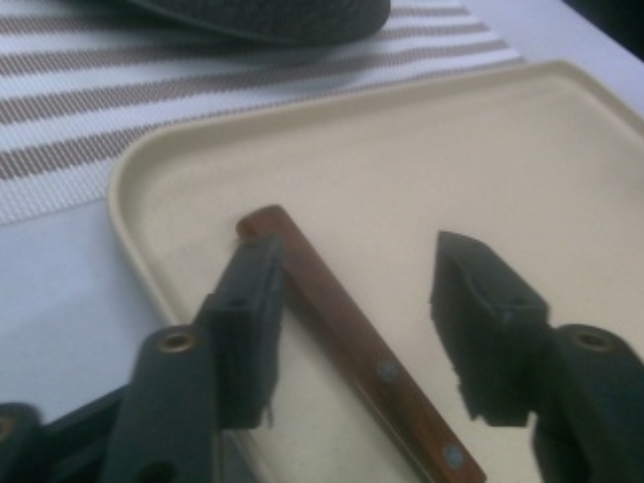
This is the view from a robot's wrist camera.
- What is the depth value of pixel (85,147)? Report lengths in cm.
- about 14.2 cm
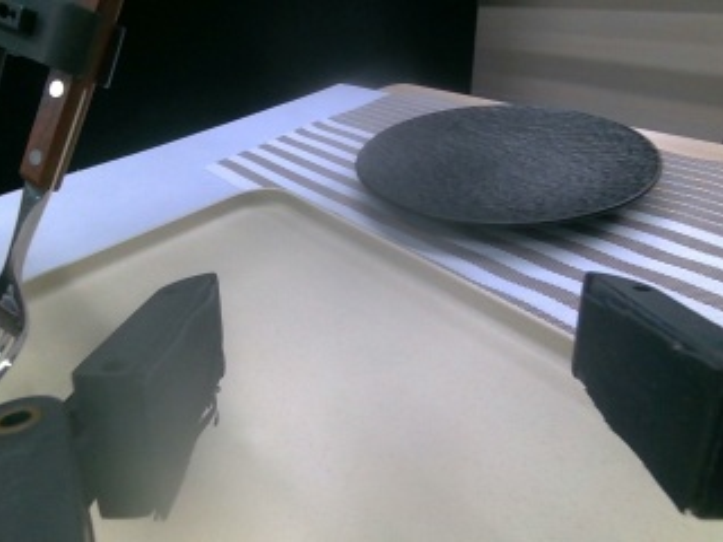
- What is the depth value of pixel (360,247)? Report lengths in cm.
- about 30.3 cm
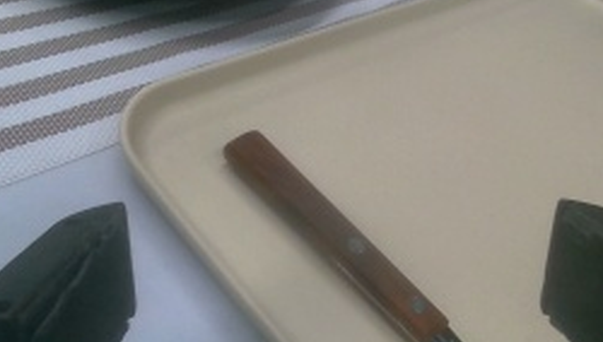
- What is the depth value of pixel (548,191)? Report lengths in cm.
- about 23.5 cm
